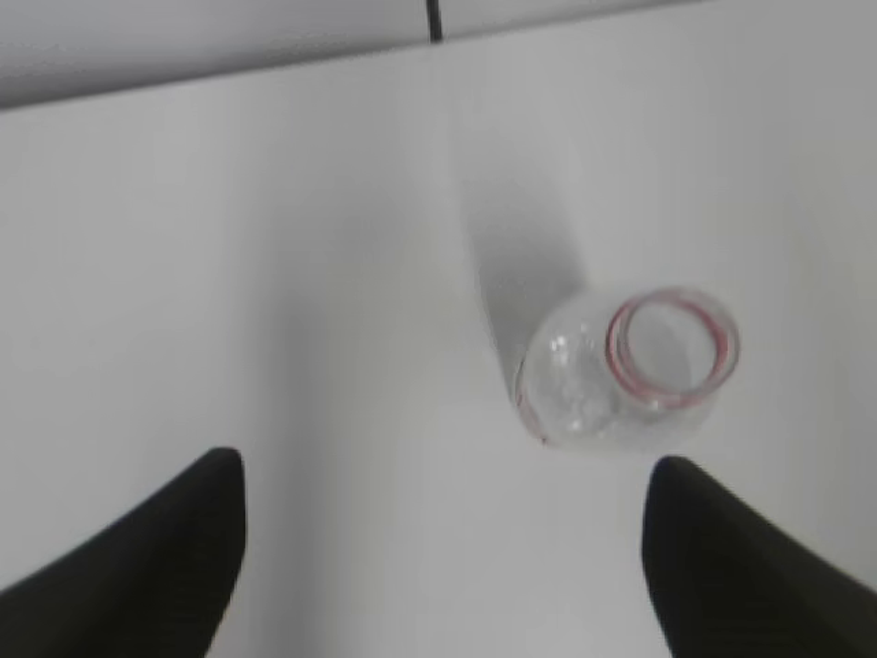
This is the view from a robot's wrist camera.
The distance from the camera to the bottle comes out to thirty-eight centimetres.
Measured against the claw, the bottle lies right.
